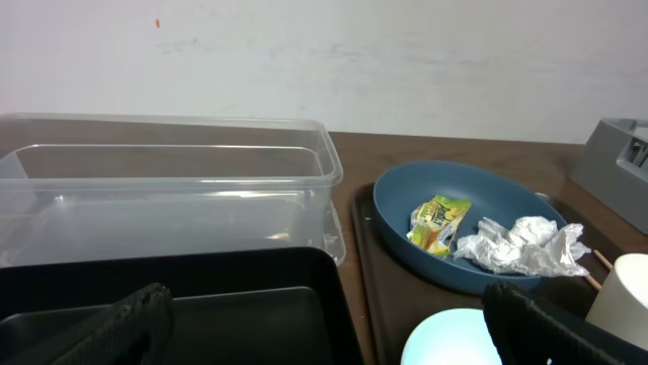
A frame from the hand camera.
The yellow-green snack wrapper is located 331mm from the end effector's fingertips.
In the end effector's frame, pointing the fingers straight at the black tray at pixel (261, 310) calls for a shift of 54mm left and 147mm down.
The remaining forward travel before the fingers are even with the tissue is 167mm.
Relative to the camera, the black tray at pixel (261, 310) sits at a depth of 277mm.
